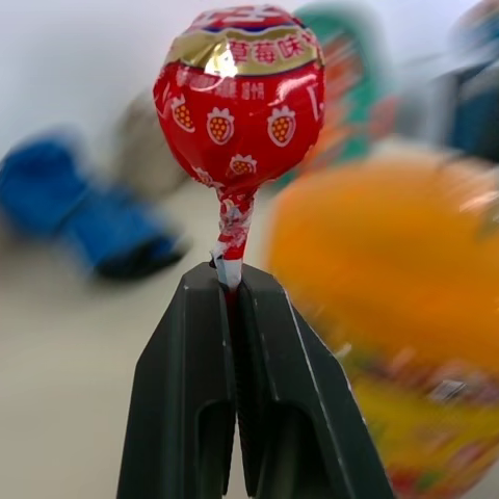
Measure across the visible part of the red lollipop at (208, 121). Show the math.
Physical size: about 3.3 cm
Opposite edges: (153, 92), (292, 167)
Size in pixels = sqrt((292 - 153)^2 + (167 - 92)^2) = 158 px
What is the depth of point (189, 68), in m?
0.078
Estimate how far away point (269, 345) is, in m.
0.065
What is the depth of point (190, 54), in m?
0.079
